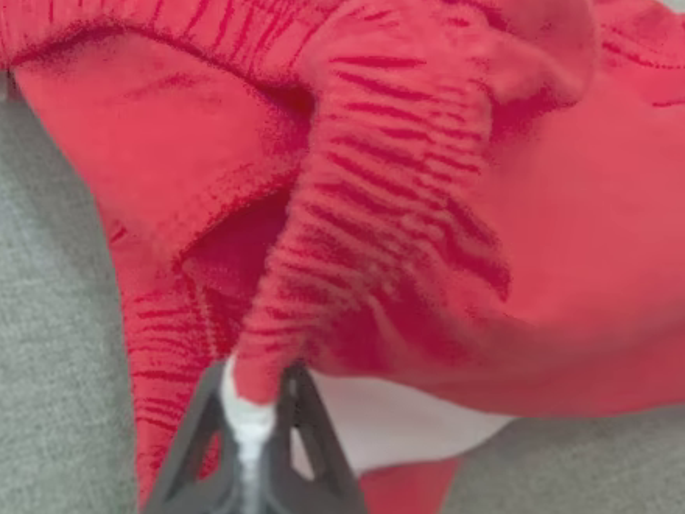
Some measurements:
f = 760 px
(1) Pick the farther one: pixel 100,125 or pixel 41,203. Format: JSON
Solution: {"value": "pixel 41,203"}
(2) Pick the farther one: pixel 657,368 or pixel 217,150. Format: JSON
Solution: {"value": "pixel 657,368"}
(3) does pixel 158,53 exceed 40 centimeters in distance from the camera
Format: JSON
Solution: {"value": false}
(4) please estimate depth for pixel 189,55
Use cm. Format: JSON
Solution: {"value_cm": 16}
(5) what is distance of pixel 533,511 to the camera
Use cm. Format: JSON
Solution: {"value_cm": 16}
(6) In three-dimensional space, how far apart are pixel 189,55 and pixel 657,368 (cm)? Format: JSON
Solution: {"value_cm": 12}
